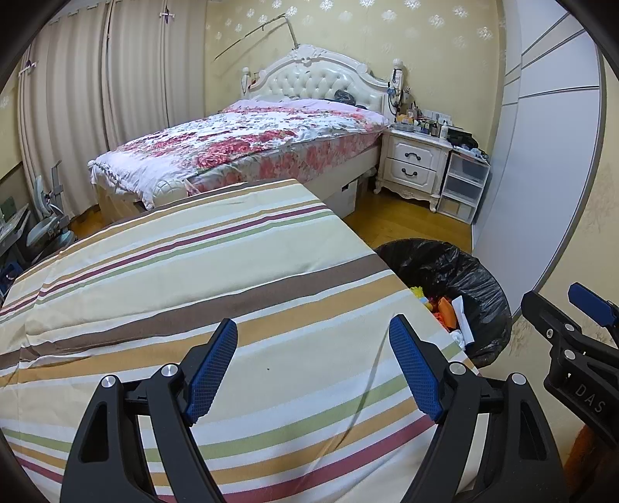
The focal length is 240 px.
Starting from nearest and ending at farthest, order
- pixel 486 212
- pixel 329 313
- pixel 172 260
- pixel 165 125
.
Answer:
pixel 329 313, pixel 172 260, pixel 486 212, pixel 165 125

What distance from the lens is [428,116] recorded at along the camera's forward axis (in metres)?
1.61

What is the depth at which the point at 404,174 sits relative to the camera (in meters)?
1.65

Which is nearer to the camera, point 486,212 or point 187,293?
point 187,293

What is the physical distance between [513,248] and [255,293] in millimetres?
867

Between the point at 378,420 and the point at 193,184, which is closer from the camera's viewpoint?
the point at 378,420

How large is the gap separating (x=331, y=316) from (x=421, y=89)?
7.221 ft

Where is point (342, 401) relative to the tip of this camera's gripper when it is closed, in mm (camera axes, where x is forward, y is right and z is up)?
(21, 22, -70)

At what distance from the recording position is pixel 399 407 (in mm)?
145

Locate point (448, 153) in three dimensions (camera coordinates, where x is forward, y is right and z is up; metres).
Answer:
(1.400, 0.990, 0.775)

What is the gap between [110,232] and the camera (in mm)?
319

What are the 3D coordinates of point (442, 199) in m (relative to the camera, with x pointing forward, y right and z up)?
(1.631, 1.025, 0.478)

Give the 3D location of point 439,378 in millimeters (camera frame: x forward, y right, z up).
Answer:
(67, 44, -41)

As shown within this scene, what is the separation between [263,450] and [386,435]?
87mm

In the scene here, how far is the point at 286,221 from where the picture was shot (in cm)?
32.7

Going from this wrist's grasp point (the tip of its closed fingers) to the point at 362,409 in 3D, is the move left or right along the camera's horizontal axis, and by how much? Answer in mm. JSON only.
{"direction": "right", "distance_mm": 37}

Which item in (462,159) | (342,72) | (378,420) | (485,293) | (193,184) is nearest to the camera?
(378,420)

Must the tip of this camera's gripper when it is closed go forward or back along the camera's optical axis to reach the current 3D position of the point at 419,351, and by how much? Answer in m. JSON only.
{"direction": "back", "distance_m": 0.048}

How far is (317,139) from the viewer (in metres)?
0.96

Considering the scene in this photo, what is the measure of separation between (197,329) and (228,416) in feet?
0.29

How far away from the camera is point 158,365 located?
0.533 ft

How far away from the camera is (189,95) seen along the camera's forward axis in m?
2.20

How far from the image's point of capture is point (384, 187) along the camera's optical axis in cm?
188.5

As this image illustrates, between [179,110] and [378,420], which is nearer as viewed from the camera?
[378,420]

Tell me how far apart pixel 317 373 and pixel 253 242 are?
0.18 meters

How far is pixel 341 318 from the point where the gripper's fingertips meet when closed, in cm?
8.5

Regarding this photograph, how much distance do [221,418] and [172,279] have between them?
170 mm
